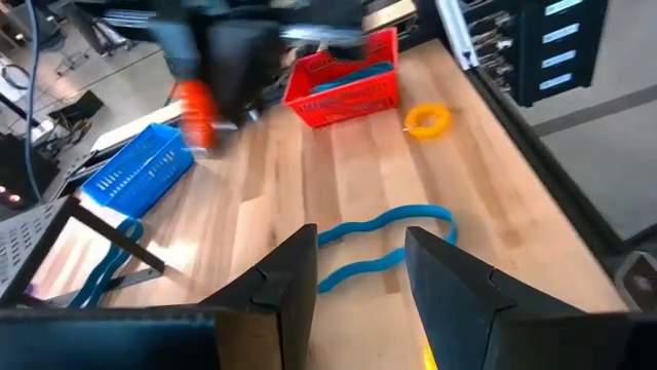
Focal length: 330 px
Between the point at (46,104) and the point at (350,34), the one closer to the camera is the point at (350,34).
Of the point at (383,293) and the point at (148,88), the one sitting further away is the point at (148,88).
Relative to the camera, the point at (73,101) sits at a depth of 3.944 meters.
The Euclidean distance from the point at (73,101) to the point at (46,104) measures 0.443 meters.
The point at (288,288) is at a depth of 0.067 meters.
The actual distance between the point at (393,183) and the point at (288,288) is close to 0.292 meters.
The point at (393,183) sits 0.348 meters from the camera.
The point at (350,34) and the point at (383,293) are 0.199 meters apart.
